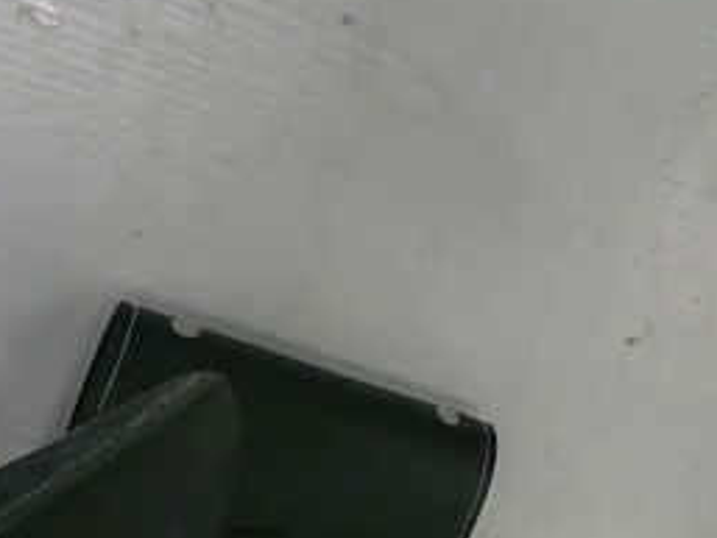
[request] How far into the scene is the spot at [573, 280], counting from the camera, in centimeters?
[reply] 31.3
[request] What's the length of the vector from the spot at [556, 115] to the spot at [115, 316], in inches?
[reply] 5.1
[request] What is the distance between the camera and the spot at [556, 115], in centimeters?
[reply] 30.4
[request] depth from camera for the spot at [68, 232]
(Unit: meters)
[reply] 0.270
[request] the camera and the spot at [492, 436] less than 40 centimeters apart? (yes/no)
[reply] Yes
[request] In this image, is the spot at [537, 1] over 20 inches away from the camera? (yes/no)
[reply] No
